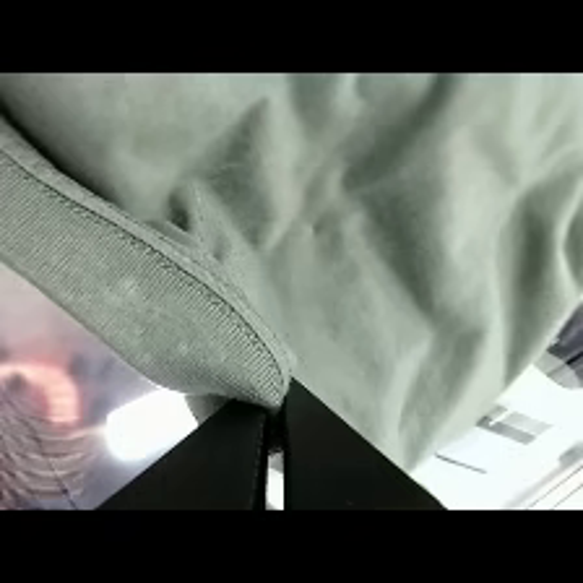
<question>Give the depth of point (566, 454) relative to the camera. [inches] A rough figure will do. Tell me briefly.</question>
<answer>Approximately 21 inches.</answer>
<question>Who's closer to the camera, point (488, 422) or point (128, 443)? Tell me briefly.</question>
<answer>Point (128, 443).</answer>
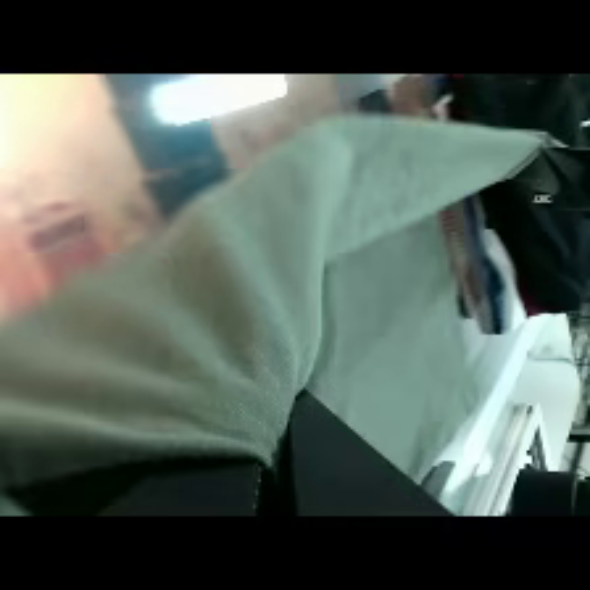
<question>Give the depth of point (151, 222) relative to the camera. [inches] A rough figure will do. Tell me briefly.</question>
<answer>Approximately 16 inches.</answer>
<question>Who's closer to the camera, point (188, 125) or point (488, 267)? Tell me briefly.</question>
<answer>Point (188, 125).</answer>
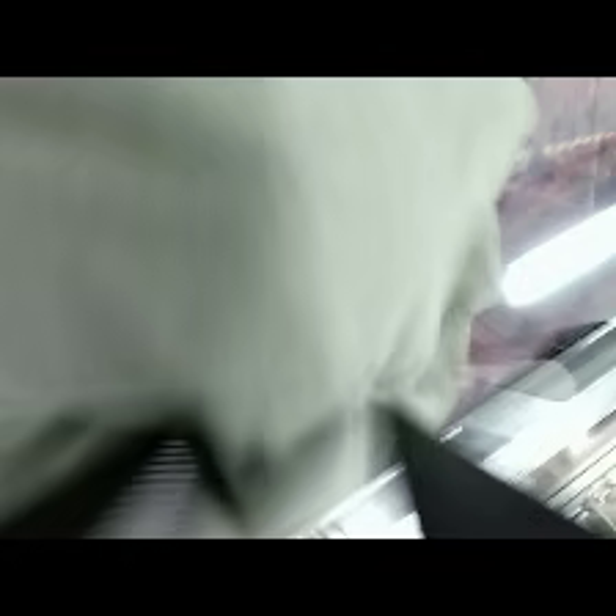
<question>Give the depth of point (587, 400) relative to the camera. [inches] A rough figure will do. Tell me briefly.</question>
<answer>Approximately 20 inches.</answer>
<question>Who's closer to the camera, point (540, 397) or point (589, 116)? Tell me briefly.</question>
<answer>Point (589, 116).</answer>
